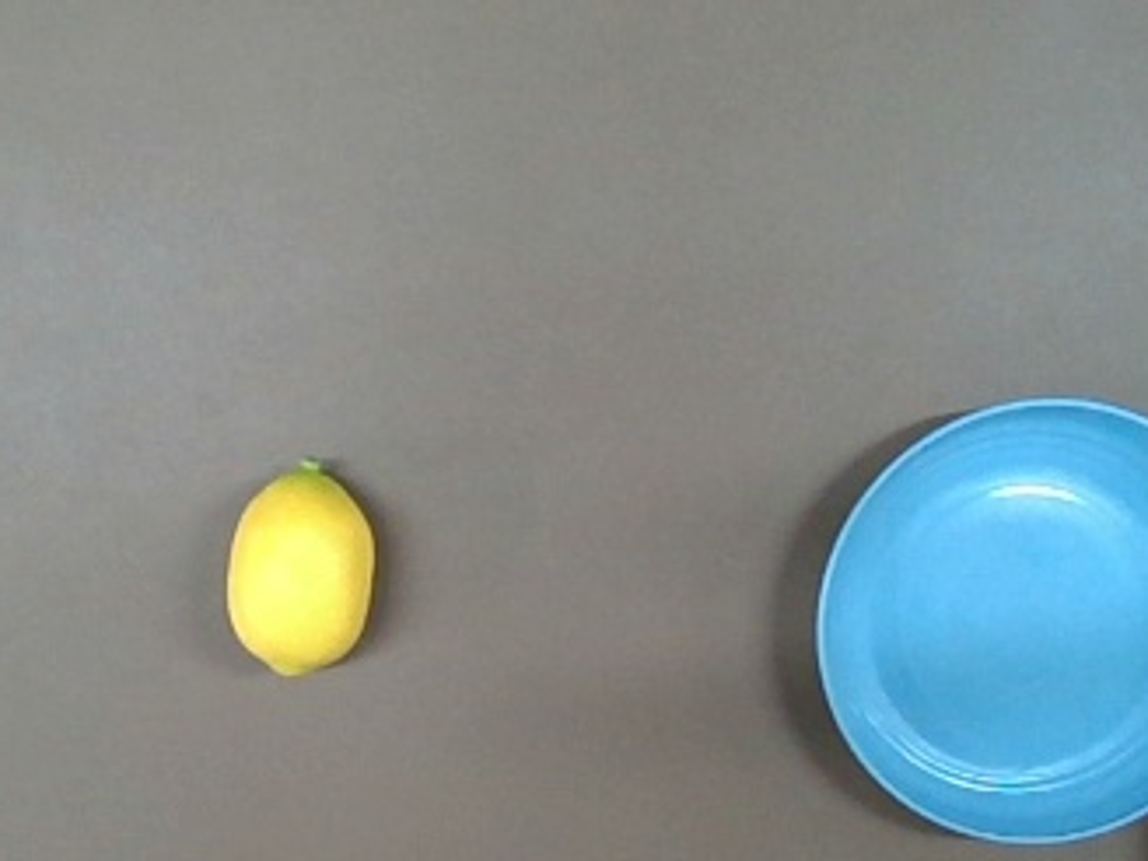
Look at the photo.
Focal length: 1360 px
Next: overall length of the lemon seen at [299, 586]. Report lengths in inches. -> 3.5
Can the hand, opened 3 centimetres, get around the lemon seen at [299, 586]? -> No.
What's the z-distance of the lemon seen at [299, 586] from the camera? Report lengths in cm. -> 56.6
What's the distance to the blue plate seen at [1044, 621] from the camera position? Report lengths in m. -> 0.610
